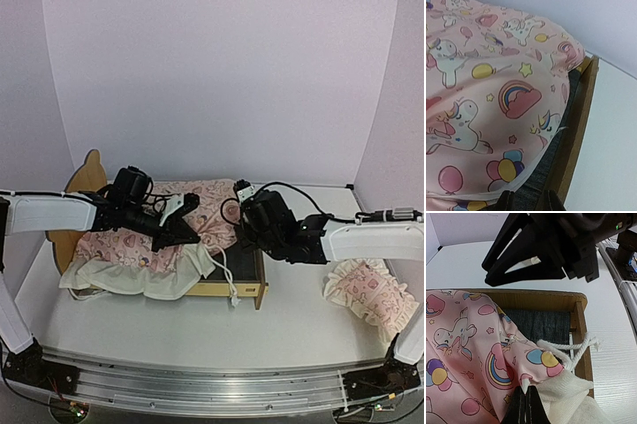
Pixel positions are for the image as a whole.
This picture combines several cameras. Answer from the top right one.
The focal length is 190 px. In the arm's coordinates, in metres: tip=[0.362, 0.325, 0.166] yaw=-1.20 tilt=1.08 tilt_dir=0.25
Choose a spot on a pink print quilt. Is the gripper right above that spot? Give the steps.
Pink print quilt: at (454, 93)
Going straight down, the gripper lands at: (503, 208)
Error right in the picture: about -0.056 m
Error up in the picture: about 0.074 m
Picture right, in the arm's axes = (cos(yaw), sin(yaw)) = (cos(-1.20), sin(-1.20)) = (0.362, -0.932)
Picture up, in the arm's axes = (-sin(yaw), cos(yaw)) = (0.932, 0.362)
Move = error right * picture right + error up * picture up = -0.056 * (0.362, -0.932) + 0.074 * (0.932, 0.362) = (0.049, 0.079) m
Goal = tip + move = (0.362, 0.325) + (0.049, 0.079) = (0.411, 0.404) m
Distance to move = sqrt(0.049^2 + 0.079^2) = 0.093 m
Lined up (within 0.02 m)? 0.093 >= 0.02, so no
